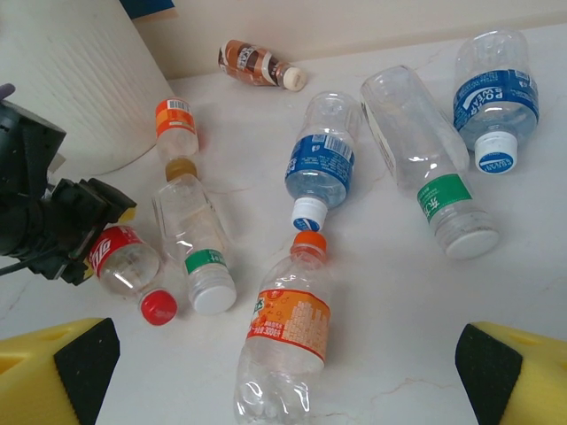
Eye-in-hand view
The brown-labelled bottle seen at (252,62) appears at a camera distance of 53 cm.
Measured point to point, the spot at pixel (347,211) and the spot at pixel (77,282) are 29 cm apart.
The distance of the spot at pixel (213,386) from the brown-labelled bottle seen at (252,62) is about 45 cm.
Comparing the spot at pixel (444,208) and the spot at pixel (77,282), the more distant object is the spot at pixel (77,282).
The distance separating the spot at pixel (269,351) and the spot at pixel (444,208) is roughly 16 cm.
